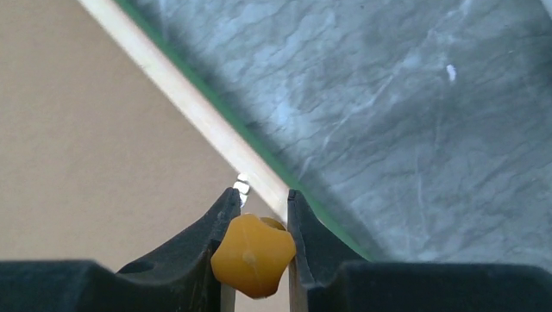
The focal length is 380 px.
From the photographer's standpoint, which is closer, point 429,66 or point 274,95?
point 429,66

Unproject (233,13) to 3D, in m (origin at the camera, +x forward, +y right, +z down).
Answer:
(0.206, -0.024, -0.079)

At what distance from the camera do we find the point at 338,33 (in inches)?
7.62

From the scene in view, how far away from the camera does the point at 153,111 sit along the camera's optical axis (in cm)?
22.0

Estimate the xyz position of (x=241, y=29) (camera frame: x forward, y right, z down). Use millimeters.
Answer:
(206, -19, -70)

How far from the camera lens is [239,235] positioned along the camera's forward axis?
8.7cm

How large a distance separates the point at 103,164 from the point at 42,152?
0.148ft

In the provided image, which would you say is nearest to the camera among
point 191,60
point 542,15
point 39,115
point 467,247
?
point 542,15

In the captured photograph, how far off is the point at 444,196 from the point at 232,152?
4.44 inches

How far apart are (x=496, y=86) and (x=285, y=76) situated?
4.13 inches

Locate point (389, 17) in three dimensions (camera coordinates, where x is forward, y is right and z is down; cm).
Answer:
(18.6, 5.7, -7.0)

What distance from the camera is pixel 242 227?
90 mm

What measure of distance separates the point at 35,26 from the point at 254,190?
170 mm

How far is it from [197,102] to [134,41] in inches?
1.89

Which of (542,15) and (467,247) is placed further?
(467,247)

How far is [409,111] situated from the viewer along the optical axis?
19.0 cm

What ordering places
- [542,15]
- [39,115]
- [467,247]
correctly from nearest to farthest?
[542,15]
[467,247]
[39,115]

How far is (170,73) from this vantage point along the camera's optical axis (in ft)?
0.66

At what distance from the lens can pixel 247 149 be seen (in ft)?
0.66

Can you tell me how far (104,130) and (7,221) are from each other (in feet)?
0.34

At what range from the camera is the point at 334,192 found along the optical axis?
0.677ft

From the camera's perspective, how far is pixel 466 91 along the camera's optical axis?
7.18 inches

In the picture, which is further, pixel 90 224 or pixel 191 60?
pixel 90 224
